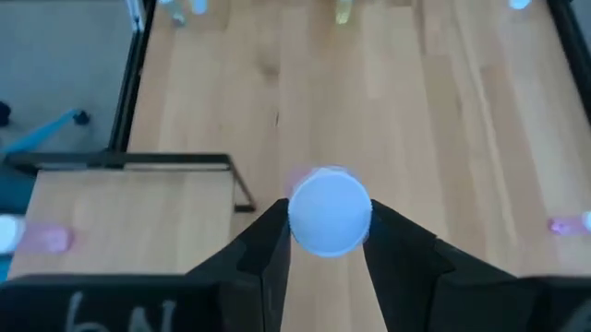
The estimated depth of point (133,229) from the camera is 276 millimetres.
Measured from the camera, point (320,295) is 387 millimetres away.
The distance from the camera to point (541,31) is 512 millimetres.
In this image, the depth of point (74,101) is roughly 1431 millimetres.
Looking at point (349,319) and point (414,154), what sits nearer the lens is point (349,319).
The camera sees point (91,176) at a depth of 294 millimetres.
